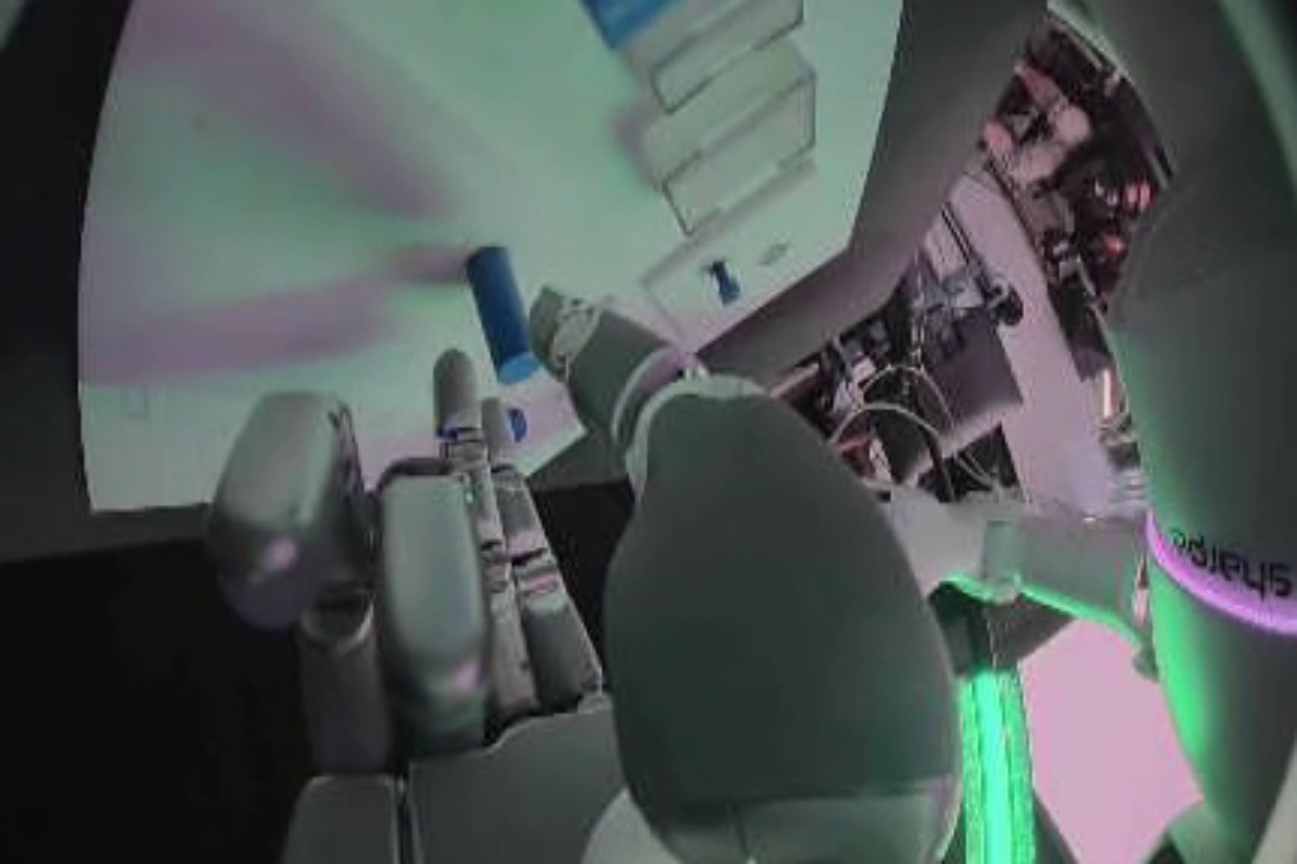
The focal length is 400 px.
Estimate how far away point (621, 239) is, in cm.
18.2
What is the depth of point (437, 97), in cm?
8.6
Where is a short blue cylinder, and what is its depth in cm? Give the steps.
Location: (498, 299)
Edges: (483, 248), (521, 381)
Size in pixels = sqrt((521 - 483)^2 + (381 - 248)^2) = 138 px
True size ≈ 4.3 cm
Depth = focal length * true size / size in pixels = 400 * 4.3 / 138 = 12.5 cm
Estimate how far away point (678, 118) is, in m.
0.117
